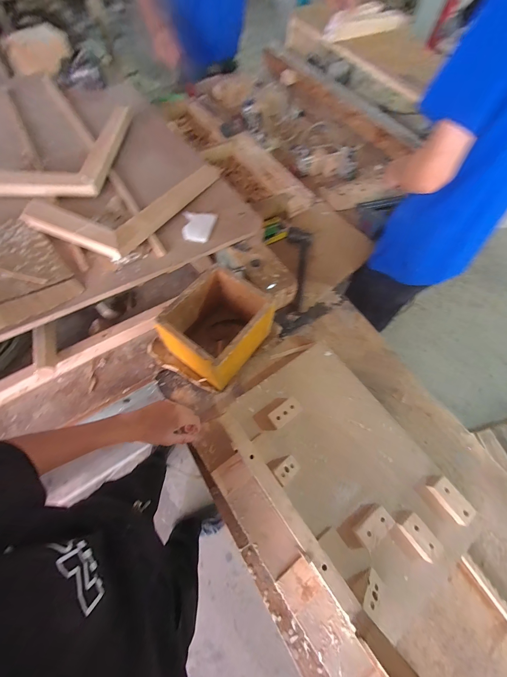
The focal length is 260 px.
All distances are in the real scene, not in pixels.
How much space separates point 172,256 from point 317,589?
792 mm

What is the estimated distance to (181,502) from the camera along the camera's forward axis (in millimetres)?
1266

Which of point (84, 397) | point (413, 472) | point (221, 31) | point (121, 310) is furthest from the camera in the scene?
point (221, 31)

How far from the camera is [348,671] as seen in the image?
0.447m

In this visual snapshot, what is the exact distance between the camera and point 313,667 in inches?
18.89

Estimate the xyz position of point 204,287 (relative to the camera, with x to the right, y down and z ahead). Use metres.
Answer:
(-0.116, -0.122, 0.634)

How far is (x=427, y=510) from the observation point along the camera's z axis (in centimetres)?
55.9

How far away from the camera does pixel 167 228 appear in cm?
74.3

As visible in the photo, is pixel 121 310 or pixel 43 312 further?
pixel 121 310

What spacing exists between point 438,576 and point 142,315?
35.10 inches

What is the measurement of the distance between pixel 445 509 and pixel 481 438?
1122mm

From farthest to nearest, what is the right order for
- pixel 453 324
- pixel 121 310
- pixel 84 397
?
pixel 453 324
pixel 121 310
pixel 84 397

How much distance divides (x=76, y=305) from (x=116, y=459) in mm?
909

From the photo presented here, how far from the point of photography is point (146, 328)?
29.70 inches

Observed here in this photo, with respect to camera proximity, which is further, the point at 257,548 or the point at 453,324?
the point at 453,324

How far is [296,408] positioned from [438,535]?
381 mm

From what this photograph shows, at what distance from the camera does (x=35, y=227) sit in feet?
2.367

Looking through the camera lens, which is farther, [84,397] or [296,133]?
[296,133]

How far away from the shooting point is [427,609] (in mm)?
517

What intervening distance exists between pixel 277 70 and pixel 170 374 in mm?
2019

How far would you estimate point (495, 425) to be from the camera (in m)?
1.430

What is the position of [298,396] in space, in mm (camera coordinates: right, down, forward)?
(110, 142, 649)

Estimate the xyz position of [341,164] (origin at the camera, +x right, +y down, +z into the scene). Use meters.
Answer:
(0.372, -0.736, 1.118)
